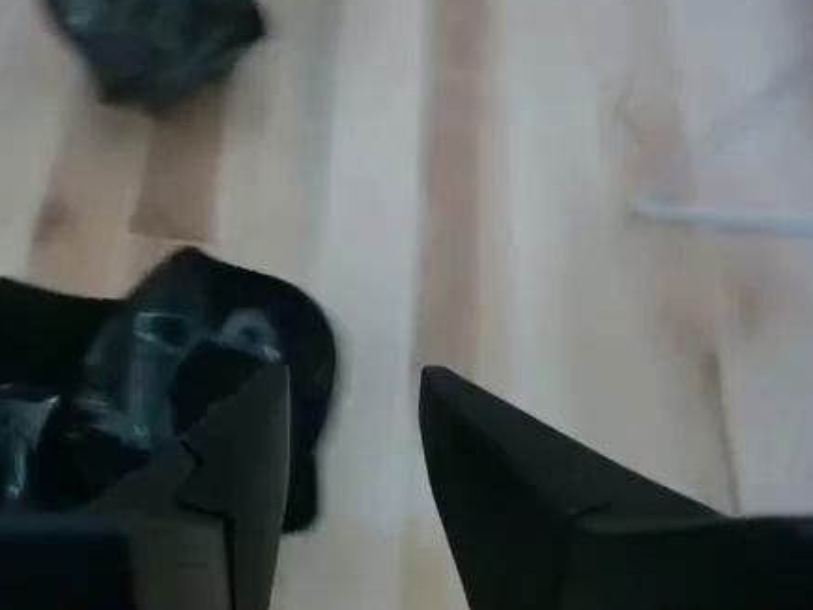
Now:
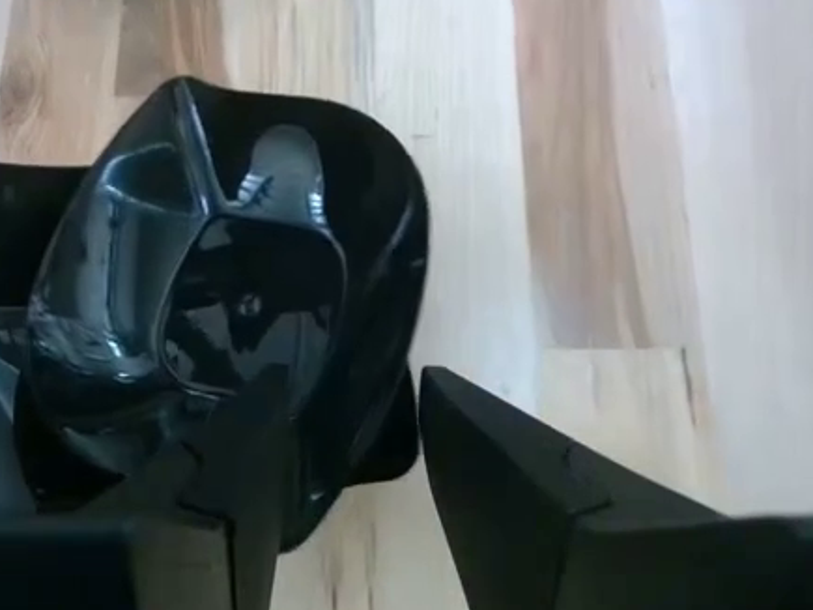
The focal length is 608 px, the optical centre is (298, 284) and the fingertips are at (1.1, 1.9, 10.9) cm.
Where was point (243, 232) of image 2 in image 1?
[228, 358]
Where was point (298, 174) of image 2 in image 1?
[260, 327]
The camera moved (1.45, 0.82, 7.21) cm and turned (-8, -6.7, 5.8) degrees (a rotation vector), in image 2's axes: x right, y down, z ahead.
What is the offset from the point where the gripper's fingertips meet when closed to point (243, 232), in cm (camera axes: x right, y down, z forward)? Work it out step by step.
Same point in image 1: (228, 358)
Lens distortion: small
With the camera's turn undone = (228, 358) rotated by (8, 6.7, -5.8) degrees = (303, 276)
Disparity in x = 303 - 243 = 60 px
Pixels from centre = 303 - 298 = 5 px
Depth = (focal length * move right - pixels from centre * move ahead) / disparity = (608 * 1.45 - 5 * 7.21) / 60 = (881.6 - 36.05) / 60 = 845.55 / 60 = 14.1 cm
Right of the camera = (x - centre x) * depth / focal length = (243 - 298) * 14.1 / 608 = -1.3 cm
Down from the camera = (y - centre y) * depth / focal length = (232 - 284) * 14.1 / 608 = -1.2 cm
Offset = (right, down, depth) - fingertips = (-1.3, -1.2, 14.1) - (1.1, 1.9, 10.9) = (-2.4, -3.1, 3.2) cm
If I closed now, would that point be between the fingertips? no
